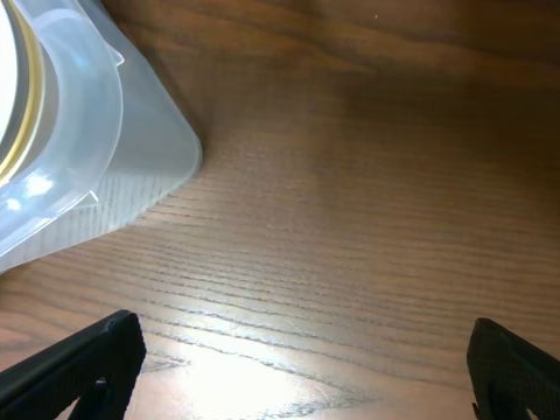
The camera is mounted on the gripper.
The container at x=99, y=135: left or right of the hand? Tell me briefly. Left, I think.
I need the approach-axis distance from the fingertips to the container at x=99, y=135. Tell me briefly. 1.4 cm in the pointing direction.
Do the fingers need to come up or go down in the wrist cam's view to aim at the container at x=99, y=135? Answer in a sentence. Move the hand up.
